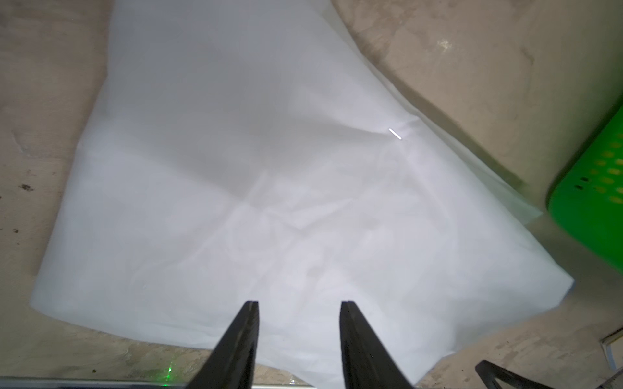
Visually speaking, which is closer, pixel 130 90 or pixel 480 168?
pixel 130 90

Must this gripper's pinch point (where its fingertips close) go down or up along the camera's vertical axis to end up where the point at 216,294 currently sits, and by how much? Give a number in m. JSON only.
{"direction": "down", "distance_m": 0.038}

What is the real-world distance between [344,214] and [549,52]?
0.187 meters

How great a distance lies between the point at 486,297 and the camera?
0.863 ft

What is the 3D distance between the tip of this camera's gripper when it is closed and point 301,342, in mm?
185

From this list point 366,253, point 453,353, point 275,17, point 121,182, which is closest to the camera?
point 275,17

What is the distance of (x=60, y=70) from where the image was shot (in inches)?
4.67

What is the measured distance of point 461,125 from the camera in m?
0.171

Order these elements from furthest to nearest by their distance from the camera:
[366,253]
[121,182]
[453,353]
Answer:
[453,353]
[366,253]
[121,182]

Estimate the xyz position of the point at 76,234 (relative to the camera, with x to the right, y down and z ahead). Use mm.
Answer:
(-163, 30, 154)

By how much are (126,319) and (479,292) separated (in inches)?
14.53

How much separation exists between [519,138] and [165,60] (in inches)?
10.65

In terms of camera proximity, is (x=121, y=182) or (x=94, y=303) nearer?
(x=121, y=182)

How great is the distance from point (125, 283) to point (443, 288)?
308 millimetres

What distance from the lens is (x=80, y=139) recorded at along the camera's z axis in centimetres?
13.3

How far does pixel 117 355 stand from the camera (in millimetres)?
210

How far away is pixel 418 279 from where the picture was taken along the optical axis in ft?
0.749

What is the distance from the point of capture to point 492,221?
0.215 metres

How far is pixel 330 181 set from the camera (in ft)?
0.556

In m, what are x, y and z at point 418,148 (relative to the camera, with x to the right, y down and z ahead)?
(0.089, -0.031, 0.171)

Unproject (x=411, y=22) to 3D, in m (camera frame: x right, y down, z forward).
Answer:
(0.067, -0.099, 0.137)

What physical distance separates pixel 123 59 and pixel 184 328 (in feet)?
0.699

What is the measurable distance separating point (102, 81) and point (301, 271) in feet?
0.610

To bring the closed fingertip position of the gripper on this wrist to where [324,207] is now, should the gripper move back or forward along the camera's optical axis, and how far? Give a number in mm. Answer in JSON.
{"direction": "forward", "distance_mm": 82}

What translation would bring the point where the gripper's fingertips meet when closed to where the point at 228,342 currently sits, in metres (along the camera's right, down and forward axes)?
(-0.025, -0.004, -0.025)

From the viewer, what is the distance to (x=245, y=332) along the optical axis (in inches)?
3.13

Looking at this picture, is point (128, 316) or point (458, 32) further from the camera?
point (128, 316)
